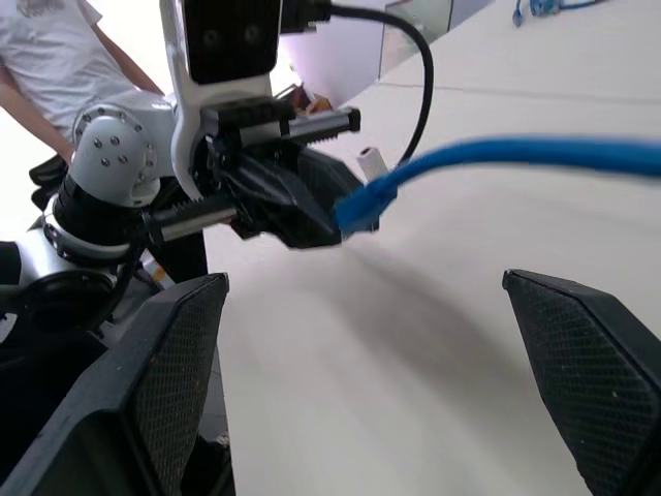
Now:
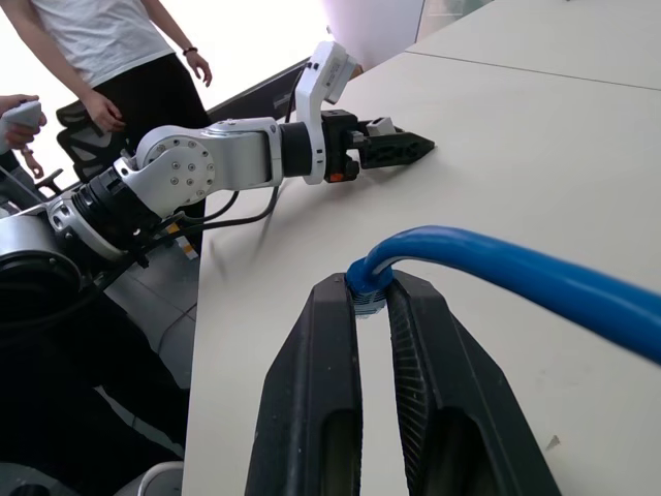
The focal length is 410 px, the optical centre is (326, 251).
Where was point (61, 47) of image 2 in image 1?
[38, 106]
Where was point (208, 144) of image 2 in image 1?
moved
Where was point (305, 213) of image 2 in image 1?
hidden
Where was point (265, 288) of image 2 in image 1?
[277, 317]
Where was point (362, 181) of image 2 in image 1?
hidden
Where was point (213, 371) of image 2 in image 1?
[238, 402]
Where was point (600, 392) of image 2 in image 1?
hidden
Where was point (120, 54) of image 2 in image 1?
hidden
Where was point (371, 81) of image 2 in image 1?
hidden
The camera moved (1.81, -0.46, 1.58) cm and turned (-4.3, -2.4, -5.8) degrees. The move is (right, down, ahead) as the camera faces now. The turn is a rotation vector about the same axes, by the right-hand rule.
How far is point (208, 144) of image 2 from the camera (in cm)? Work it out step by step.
Same point in image 1: it moved, so can't triangulate
Depth by eye ≈ 31.9 cm
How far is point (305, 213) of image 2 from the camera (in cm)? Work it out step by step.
Same point in image 1: hidden, so can't triangulate
Depth by eye ≈ 39.0 cm
